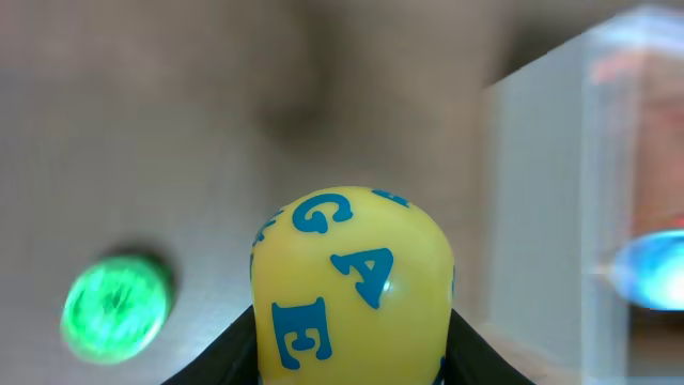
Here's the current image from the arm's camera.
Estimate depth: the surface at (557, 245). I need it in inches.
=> 7.5 in
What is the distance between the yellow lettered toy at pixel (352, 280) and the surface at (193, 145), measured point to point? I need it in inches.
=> 7.9 in
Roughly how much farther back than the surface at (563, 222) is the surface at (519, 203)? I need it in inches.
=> 1.4 in
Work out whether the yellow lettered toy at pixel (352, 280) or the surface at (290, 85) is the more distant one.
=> The surface at (290, 85)
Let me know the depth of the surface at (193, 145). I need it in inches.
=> 9.1 in
